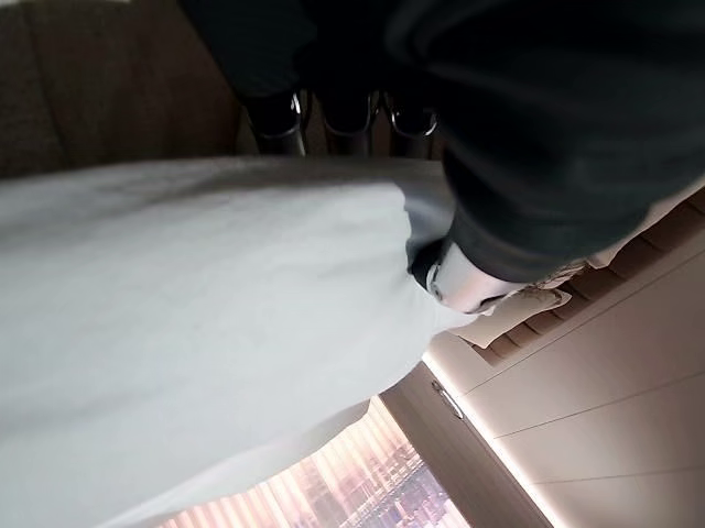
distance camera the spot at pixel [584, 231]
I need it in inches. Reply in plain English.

Relative to the camera, the spot at pixel [584, 231] sits at a depth of 3.0 inches.

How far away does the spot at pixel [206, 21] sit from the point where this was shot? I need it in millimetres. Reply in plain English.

The distance from the camera to the spot at pixel [206, 21] is 82 millimetres.

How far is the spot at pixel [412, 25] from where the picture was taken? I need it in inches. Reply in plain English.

Relative to the camera, the spot at pixel [412, 25] sits at a depth of 2.7 inches.

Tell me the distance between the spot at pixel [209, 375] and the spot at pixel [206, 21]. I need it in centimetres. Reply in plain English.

In the real scene, the spot at pixel [209, 375] and the spot at pixel [206, 21] are separated by 9.8 centimetres, point to point.

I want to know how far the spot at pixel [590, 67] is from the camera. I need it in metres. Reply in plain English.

The depth of the spot at pixel [590, 67] is 0.050 metres.

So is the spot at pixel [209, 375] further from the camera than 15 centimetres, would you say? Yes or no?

no

